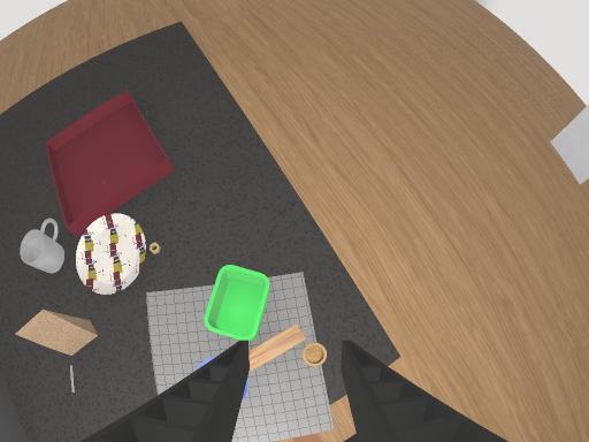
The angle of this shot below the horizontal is 66°.
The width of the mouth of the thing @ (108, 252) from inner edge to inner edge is 0.17 m.
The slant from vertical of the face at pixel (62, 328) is 13°.
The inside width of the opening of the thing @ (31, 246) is 0.07 m.
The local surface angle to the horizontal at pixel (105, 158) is 0°.
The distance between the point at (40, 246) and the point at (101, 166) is 0.25 m.
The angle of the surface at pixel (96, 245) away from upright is 88°.
